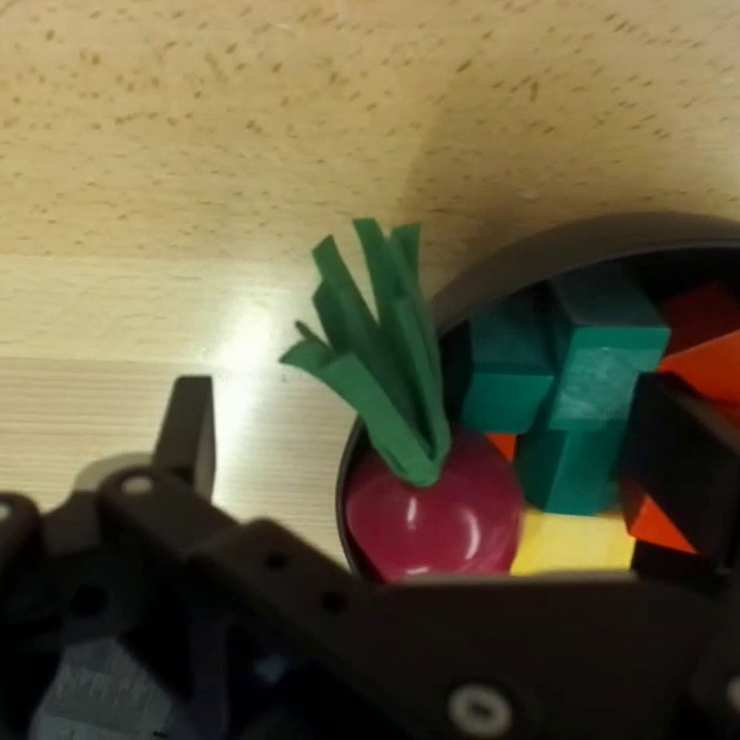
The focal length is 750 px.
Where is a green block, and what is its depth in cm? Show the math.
Pixel: (510, 383)
Opposite edges: (470, 360), (553, 366)
Size in the image = sqrt((553 - 470)**2 + (366 - 360)**2) = 83 px
True size ~ 2.3 cm
Distance from the camera = focal length * true size / size in the image = 750 * 2.3 / 83 = 20.8 cm
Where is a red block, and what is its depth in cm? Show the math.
Pixel: (715, 356)
Opposite edges: (689, 292), (726, 404)
Size in the image = sqrt((726 - 689)**2 + (404 - 292)**2) = 118 px
True size ~ 3.3 cm
Distance from the camera = focal length * true size / size in the image = 750 * 3.3 / 118 = 21.0 cm
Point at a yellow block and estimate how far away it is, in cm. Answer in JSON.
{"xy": [569, 543], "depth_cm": 23.6}
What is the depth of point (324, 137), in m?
0.230
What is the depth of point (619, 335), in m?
0.195
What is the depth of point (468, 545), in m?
0.194
